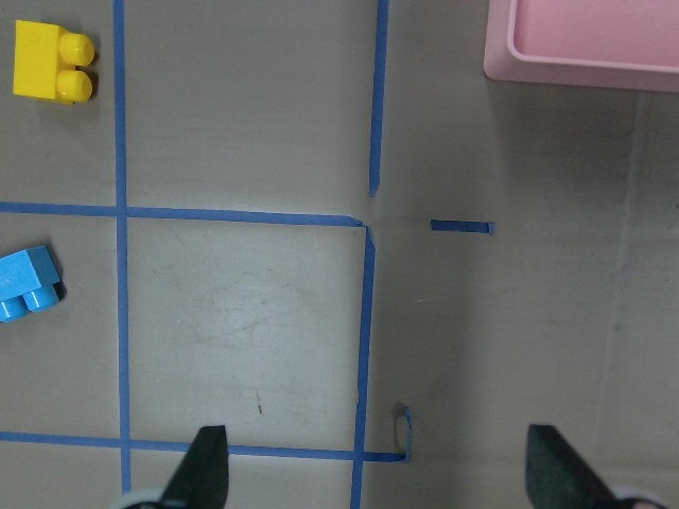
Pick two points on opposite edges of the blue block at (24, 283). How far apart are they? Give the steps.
Real size ≈ 5.6 cm
Endpoints: (14, 253), (33, 310)
Size in pixels = √((33 - 14)² + (310 - 253)²) = 60 px
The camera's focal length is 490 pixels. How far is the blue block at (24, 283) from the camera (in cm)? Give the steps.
Distance from the camera = focal length · real size / size in pixels = 490 · 5.6 / 60 = 45.7 cm
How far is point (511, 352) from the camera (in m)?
0.482
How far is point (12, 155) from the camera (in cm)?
46.8
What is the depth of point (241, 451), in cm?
50.4
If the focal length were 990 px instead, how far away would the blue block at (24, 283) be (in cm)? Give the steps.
Distance from the camera = focal length · real size / size in pixels = 990 · 5.6 / 60 = 92.4 cm
